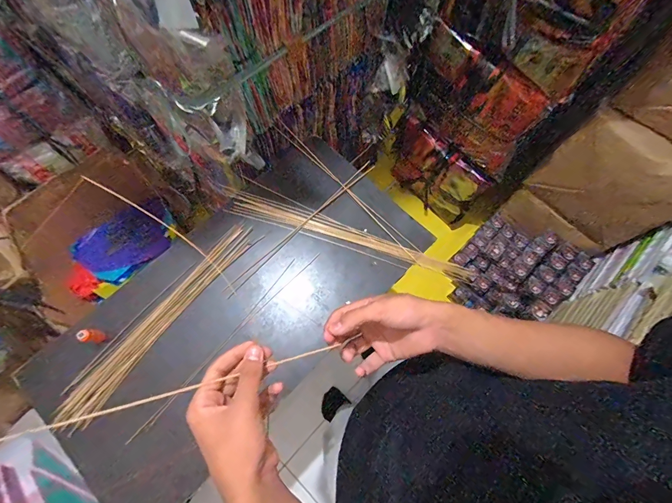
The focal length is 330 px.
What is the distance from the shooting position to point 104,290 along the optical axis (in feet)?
3.998

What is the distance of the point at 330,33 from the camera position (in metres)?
0.825

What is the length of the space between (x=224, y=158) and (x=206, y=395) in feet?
2.191

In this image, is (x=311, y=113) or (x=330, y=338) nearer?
(x=330, y=338)

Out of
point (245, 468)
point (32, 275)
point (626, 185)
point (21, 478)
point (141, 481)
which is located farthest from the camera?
point (32, 275)

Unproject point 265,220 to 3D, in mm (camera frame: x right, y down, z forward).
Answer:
(-156, -68, 744)

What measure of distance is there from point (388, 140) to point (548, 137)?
0.667 m

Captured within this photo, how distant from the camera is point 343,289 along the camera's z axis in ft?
2.361

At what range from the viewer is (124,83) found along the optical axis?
91.3 cm

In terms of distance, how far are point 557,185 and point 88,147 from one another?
1790 mm

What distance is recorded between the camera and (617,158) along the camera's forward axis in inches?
37.44

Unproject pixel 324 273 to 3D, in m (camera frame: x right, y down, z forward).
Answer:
(-0.026, 0.048, 0.723)

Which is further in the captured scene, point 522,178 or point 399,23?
point 522,178

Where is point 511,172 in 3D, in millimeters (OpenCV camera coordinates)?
(620, -278, 1180)

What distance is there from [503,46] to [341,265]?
0.684 meters

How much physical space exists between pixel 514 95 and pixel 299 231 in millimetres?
713

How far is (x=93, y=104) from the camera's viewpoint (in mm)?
1285

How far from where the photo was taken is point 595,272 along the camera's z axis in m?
1.209

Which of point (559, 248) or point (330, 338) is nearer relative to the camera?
point (330, 338)

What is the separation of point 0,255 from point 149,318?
0.742 metres

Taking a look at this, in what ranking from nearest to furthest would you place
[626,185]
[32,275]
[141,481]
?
[141,481], [626,185], [32,275]

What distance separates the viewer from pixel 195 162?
95.8cm

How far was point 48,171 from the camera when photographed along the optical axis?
1.325 meters
